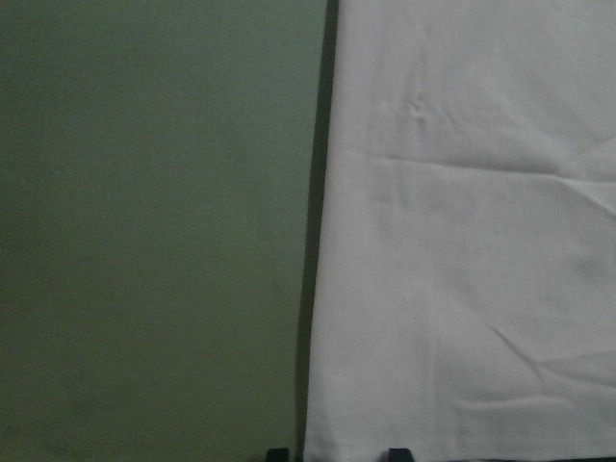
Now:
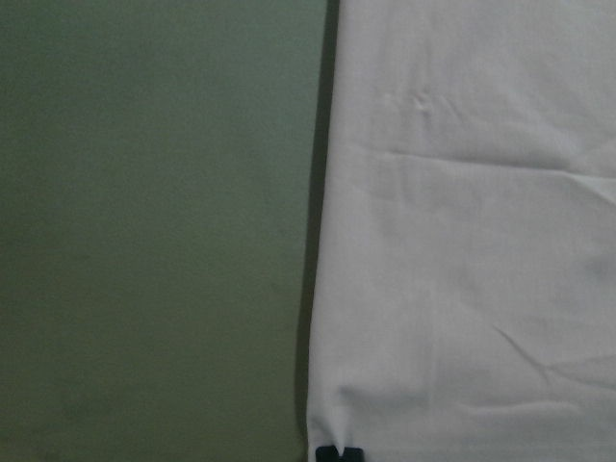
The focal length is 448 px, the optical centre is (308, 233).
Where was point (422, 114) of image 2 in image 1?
[417, 120]
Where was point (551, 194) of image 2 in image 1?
[541, 198]
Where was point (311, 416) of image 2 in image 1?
[312, 413]
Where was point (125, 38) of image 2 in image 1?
[131, 47]
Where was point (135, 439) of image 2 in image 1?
[139, 434]
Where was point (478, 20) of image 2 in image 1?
[472, 30]
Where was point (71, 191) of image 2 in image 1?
[78, 194]
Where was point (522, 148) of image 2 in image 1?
[514, 154]
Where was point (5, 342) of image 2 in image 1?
[14, 340]
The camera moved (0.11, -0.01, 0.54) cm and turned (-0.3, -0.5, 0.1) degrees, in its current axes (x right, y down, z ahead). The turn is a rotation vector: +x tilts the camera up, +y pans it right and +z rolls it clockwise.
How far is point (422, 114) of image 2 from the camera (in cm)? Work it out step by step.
Match in image 1: (417, 120)
Lens distortion: small
With the camera's turn undone = (417, 120) rotated by (0.3, 0.5, -0.1) degrees = (421, 117)
Shift in y = 117 - 114 = 3 px, too small to triangulate
Depth ≈ 17.0 cm
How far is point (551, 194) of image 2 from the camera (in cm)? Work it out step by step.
Match in image 1: (541, 198)
Lens distortion: small
With the camera's turn undone = (541, 198) rotated by (0.3, 0.5, -0.1) degrees = (546, 195)
Shift in x = 546 - 551 = -5 px, too small to triangulate
Depth ≈ 17.8 cm
